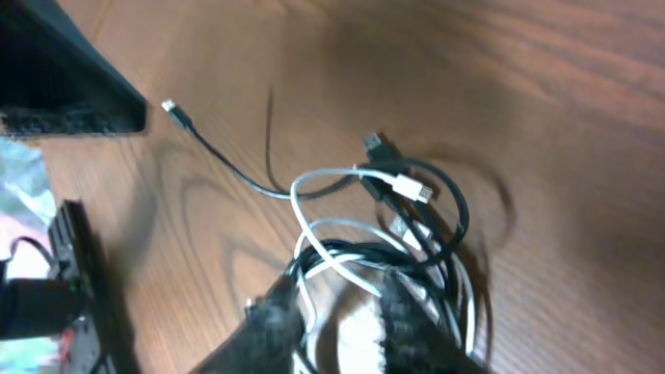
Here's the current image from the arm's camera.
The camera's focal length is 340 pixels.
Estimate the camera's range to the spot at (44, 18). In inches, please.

5.1 in

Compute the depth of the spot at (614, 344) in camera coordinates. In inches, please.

5.8 in

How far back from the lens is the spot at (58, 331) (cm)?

36.9 cm

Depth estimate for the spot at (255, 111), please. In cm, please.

33.8 cm

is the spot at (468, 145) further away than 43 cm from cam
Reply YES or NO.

NO

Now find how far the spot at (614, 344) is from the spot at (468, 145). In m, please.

0.119 m

